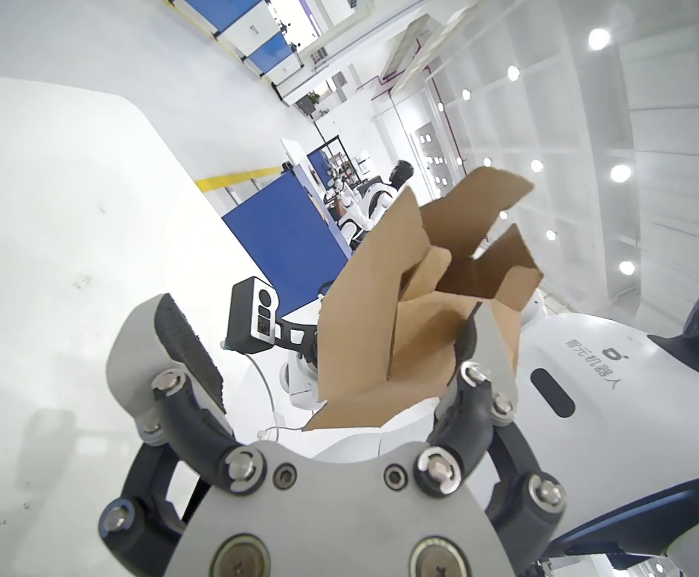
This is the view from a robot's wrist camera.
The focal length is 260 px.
Straight-line distance, the spot at pixel (540,208) to the carton located at (425,294): 6.8 m.
Relative to the camera, the carton located at (425,294) sits at a depth of 0.1 m.
Of the spot at pixel (87,48) and the spot at pixel (492,86), the one in front from the camera's view is the spot at pixel (87,48).
The distance of the spot at pixel (492,86) from the spot at pixel (587,139) is about 2.2 m.
